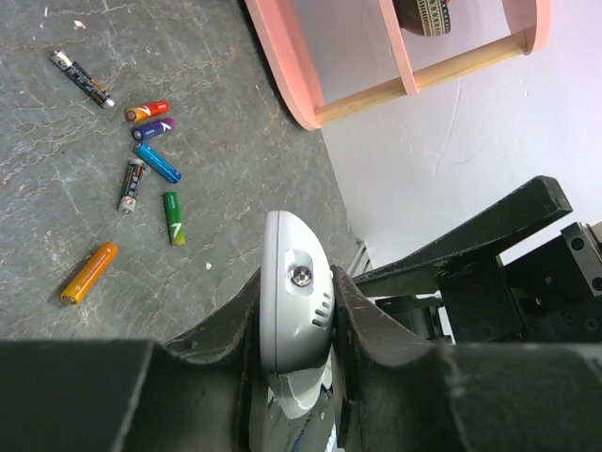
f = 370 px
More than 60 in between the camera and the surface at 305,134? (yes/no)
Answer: no
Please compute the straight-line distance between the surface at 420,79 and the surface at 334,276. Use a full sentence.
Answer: Going straight from the surface at 420,79 to the surface at 334,276 covers 19.9 in.
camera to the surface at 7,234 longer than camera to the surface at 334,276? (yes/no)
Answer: yes
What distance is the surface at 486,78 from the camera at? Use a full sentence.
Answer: Seen from the camera, the surface at 486,78 lies at a depth of 25.4 in.
